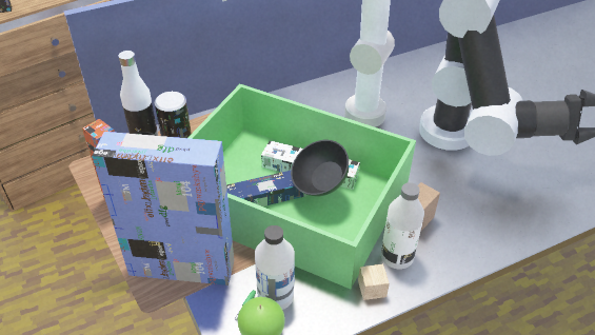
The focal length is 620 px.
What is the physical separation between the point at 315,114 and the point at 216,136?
8.38 inches

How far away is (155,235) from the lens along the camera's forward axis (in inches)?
40.45

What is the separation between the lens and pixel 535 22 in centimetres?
176.7

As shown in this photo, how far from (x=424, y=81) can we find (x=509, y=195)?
1.346 feet

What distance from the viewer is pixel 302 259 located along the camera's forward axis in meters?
1.112

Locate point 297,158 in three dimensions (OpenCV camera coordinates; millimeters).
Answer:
(0, -18, 1234)

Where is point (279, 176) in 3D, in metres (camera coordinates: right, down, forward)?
(-0.036, 0.018, 1.249)

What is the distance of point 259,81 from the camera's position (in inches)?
70.50

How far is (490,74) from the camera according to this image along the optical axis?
1.185 m

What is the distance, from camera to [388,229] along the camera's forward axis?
108.7cm

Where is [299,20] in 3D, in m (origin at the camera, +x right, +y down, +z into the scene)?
(0.006, -0.404, 1.718)

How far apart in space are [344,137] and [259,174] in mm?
196

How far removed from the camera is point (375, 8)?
1.234 meters

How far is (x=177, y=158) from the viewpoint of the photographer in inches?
35.84

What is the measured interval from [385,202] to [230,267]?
307mm

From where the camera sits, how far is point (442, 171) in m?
1.325

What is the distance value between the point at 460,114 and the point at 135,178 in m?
0.728

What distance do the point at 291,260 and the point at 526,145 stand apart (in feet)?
2.237
